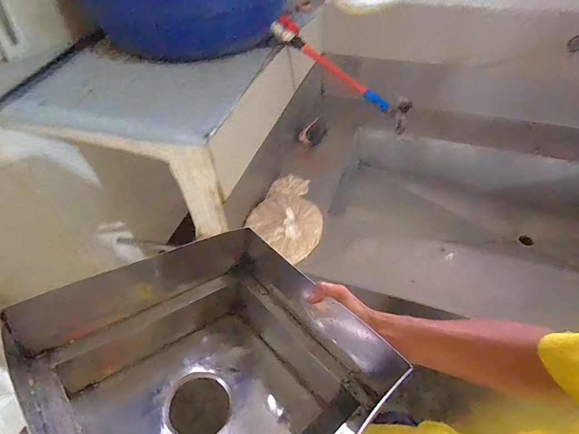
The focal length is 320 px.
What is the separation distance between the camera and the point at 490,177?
49.91 inches

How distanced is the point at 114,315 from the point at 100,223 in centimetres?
93.2

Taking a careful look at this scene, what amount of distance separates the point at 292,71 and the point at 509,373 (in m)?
0.96

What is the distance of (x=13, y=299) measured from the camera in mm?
1007

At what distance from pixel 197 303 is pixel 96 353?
0.17 m

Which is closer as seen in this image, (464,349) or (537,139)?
(464,349)

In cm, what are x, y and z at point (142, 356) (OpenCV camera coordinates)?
(-25.6, 24.2, 55.3)

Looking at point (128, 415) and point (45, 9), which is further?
point (45, 9)

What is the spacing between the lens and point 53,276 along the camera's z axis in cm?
113.2

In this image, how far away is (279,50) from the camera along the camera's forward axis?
0.90 metres

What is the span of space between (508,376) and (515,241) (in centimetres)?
97.9

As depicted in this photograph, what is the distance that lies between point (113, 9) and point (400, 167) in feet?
3.66

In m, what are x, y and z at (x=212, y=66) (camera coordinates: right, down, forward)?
(-0.190, -0.372, 0.786)

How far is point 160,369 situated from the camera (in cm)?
53.6

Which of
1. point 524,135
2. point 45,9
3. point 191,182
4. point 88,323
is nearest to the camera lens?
point 88,323

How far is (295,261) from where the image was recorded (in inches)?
32.71

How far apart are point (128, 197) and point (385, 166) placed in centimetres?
112.7

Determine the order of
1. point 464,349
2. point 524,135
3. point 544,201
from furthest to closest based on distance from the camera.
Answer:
1. point 524,135
2. point 544,201
3. point 464,349

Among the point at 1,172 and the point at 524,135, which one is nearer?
the point at 1,172

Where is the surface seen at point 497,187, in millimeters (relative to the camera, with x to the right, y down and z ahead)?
(831, -119, 1273)

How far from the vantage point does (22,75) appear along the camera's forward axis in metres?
0.89

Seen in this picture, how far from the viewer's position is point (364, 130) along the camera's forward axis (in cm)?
132.2

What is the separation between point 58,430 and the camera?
0.36 metres
